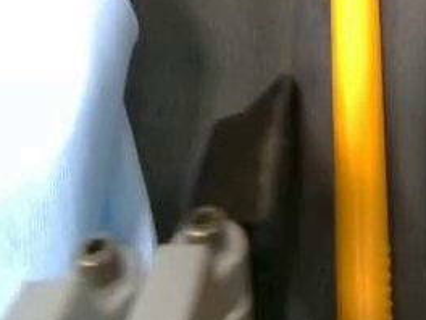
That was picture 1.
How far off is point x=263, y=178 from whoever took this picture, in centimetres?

10.1cm

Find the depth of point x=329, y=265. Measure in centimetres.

13.1cm

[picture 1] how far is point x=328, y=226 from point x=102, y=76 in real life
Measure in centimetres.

6.0cm

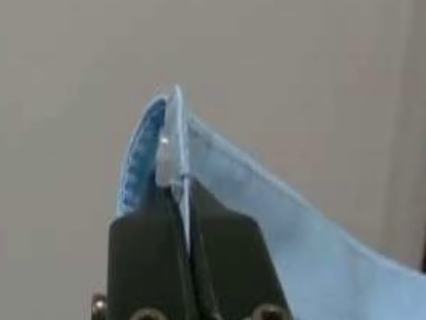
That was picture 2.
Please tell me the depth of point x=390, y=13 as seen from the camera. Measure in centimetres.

95.9cm

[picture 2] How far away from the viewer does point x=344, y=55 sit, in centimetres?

91.4cm

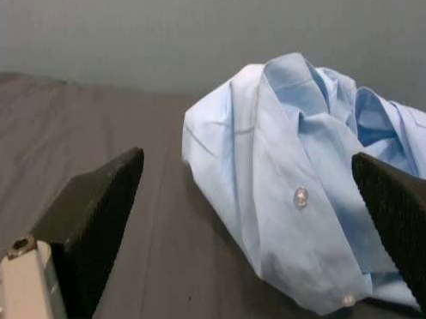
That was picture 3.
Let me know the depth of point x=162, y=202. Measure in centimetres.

35.4cm

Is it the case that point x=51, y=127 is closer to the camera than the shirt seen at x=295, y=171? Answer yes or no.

No

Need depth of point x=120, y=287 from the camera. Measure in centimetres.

27.3cm

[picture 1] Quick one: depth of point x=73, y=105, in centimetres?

12.2cm

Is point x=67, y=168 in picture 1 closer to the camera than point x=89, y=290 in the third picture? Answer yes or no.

No

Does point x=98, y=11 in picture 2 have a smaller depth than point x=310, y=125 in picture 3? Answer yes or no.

No

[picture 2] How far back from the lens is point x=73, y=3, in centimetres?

65.1cm

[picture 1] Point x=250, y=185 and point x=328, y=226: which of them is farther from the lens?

Point x=328, y=226

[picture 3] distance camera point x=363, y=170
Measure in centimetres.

11.4cm

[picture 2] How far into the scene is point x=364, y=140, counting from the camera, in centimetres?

96.4cm

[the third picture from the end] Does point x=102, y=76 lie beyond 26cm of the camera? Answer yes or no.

No

